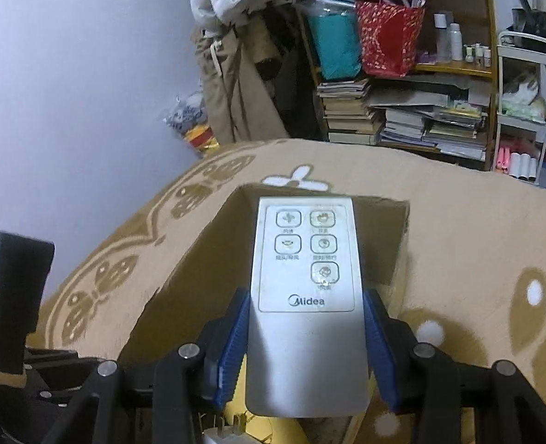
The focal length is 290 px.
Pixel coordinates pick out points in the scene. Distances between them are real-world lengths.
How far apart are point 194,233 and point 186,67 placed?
1.108m

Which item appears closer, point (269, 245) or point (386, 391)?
point (386, 391)

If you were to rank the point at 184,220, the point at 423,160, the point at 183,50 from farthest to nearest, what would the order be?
the point at 183,50
the point at 184,220
the point at 423,160

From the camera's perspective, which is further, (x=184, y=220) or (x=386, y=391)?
(x=184, y=220)

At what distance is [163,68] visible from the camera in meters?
1.096

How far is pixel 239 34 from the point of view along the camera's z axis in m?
0.929

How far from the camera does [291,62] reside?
110.0cm

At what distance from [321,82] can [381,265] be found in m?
0.975

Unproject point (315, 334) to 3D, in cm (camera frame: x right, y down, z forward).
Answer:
(1.6, 4.4, 10.5)

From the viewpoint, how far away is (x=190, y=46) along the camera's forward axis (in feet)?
3.725

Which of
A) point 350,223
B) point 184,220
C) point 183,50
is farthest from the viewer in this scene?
point 183,50

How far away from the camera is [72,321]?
0.356 meters

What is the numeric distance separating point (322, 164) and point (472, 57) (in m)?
0.771

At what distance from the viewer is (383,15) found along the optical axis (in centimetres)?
62.8

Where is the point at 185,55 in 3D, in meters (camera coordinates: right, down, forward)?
(-0.432, -0.777, 1.141)

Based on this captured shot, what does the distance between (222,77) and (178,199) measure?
2.368 ft

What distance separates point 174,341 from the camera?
194 mm

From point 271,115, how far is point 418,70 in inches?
23.89

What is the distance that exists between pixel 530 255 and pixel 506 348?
11.3cm

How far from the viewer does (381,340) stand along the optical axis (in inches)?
3.19

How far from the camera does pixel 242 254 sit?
25.4 centimetres

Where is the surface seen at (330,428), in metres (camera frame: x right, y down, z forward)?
(0.036, 0.146, 0.161)

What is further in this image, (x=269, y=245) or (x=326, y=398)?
(x=269, y=245)
